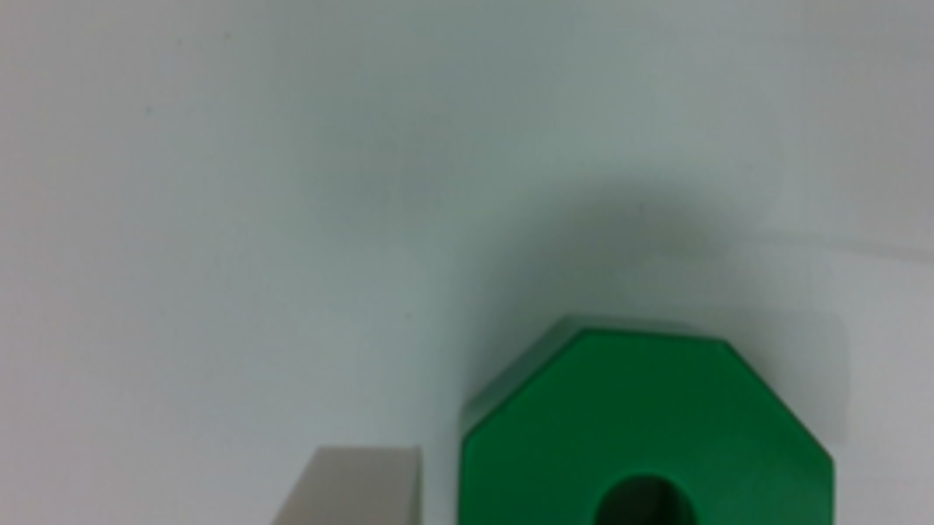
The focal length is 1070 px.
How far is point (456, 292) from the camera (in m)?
0.20
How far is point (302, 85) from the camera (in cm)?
20.1
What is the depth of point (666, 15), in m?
0.20
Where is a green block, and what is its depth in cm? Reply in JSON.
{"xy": [634, 516], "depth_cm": 19.8}
